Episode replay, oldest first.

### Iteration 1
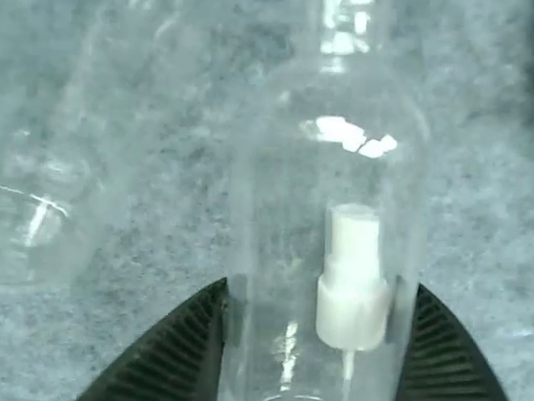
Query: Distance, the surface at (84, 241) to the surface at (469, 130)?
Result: approx 4.7 inches
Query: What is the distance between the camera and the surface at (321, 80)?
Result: Roughly 4.4 inches from the viewpoint.

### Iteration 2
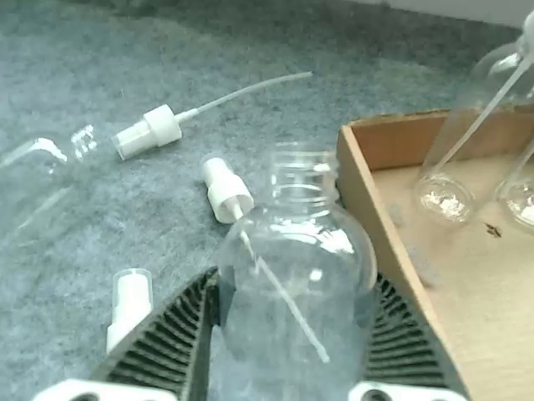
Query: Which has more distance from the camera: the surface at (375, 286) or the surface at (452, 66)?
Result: The surface at (452, 66) is further away.
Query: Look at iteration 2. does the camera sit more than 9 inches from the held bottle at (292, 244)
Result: Nope.
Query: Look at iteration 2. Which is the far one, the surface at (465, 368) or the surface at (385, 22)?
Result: The surface at (385, 22) sits farther back.
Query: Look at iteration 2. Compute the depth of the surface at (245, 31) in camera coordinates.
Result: Approximately 13.9 inches.
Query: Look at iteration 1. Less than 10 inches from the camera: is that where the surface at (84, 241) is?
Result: Yep.
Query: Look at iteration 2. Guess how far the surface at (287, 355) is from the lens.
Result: It's 4.2 inches away.
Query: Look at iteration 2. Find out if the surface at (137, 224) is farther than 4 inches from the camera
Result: Yep.
